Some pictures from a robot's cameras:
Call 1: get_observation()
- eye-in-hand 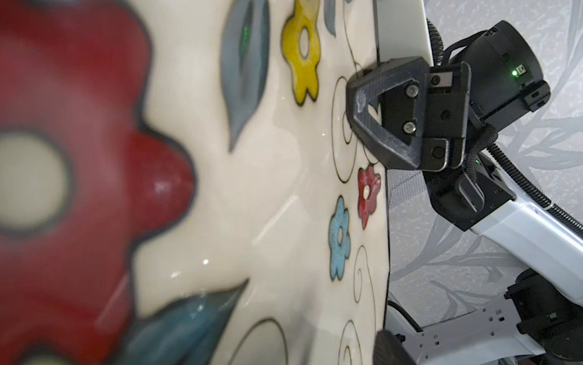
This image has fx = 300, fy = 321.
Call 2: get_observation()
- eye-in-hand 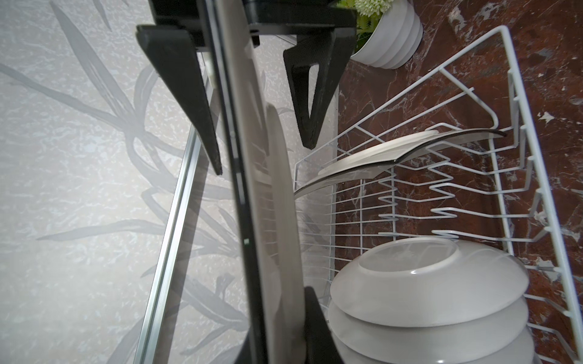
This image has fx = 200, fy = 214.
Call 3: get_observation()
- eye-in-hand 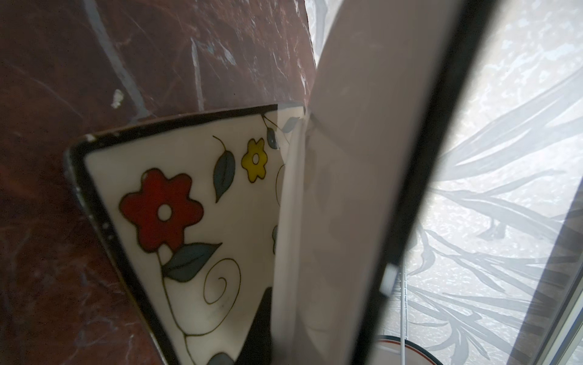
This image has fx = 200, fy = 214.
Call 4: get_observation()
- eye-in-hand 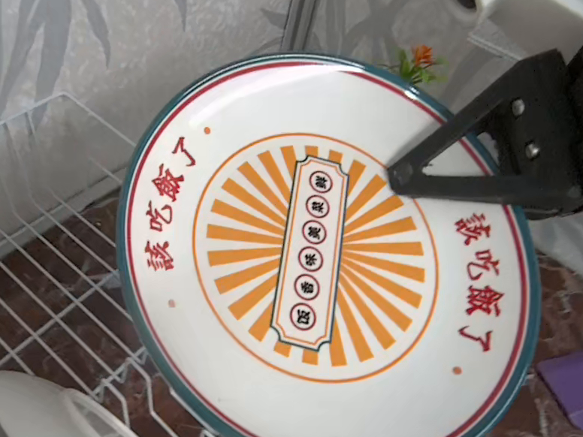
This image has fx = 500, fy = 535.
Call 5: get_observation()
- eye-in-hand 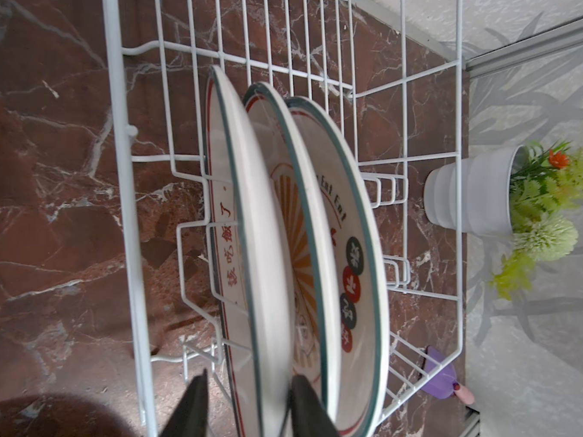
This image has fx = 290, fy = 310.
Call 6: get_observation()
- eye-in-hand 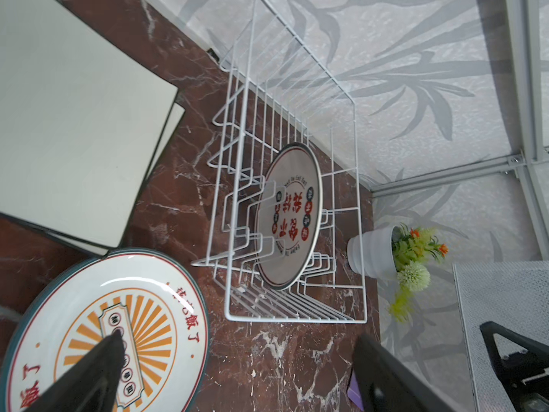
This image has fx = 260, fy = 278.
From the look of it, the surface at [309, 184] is three hundred fifty-two millimetres from the camera.
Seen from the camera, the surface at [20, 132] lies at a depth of two hundred millimetres.
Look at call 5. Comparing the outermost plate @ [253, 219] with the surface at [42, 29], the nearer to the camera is the outermost plate @ [253, 219].
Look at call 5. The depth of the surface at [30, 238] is one hundred sixty-eight millimetres.
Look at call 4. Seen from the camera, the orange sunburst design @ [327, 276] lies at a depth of two hundred fifty-six millimetres.
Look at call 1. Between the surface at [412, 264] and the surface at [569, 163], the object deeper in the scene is the surface at [412, 264].
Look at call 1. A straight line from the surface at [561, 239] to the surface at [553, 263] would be thirty-one millimetres long.
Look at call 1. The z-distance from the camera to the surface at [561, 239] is three hundred eight millimetres.
